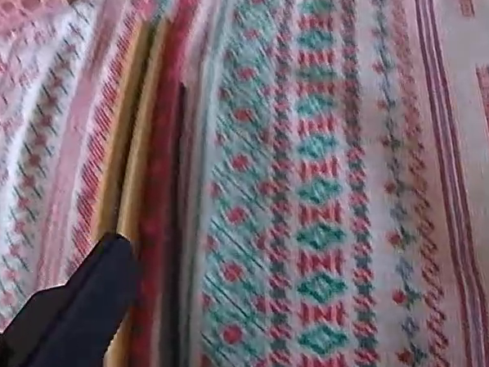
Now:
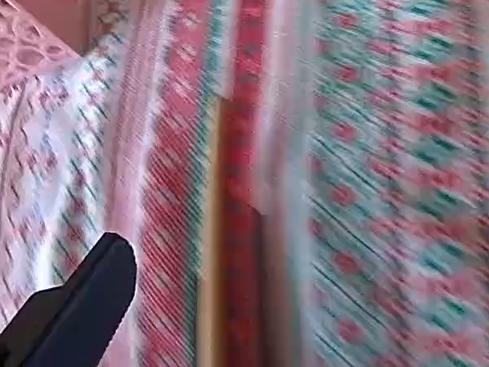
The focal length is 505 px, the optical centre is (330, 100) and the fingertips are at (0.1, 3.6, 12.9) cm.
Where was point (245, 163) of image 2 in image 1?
[178, 57]
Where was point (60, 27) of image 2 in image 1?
out of view
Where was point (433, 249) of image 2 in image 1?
[310, 103]
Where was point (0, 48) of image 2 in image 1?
out of view
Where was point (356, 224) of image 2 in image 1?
[254, 90]
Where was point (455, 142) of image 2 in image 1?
[332, 32]
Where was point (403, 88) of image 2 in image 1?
[296, 3]
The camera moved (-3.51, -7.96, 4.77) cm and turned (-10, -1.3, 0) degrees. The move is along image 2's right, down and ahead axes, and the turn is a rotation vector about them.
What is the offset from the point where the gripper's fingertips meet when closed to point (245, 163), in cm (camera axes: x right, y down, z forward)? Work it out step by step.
Match in image 1: (178, 57)
Lens distortion: small
Without the rotation = (178, 57) rotated by (10, 1.3, 0) degrees = (186, -33)
Shift in y = -33 - 163 = -196 px
Pixels from centre = -33 - 100 = -133 px
Depth = (focal length · move down - pixels from centre · move ahead) / shift = (505 · (-7.96) - (-133) · 4.77) / (-196) = (-4019.8 - (-634.41)) / (-196) = -3385.39 / (-196) = 17.3 cm
Right of the camera = (x - centre x) · depth / focal length = (245 - 330) · 17.3 / 505 = -2.9 cm
Down from the camera = (y - centre y) · depth / focal length = (163 - 100) · 17.3 / 505 = 2.2 cm
Offset = (right, down, depth) - fingertips = (-2.9, 2.2, 17.3) - (0.1, 3.6, 12.9) = (-3.0, -1.4, 4.4) cm
Between the fingers? no
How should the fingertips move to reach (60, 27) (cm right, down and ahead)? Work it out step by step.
Match in image 1: out of view, so can't triangulate
Depth ≈ 18.7 cm
Right of the camera ≈ -11.2 cm
Down from the camera ≈ -3.0 cm
Offset = (right, down, depth) - fingertips = (-11.2, -3.0, 18.7) - (0.1, 3.6, 12.9) = (-11.3, -6.6, 5.8) cm
Between the fingers? no
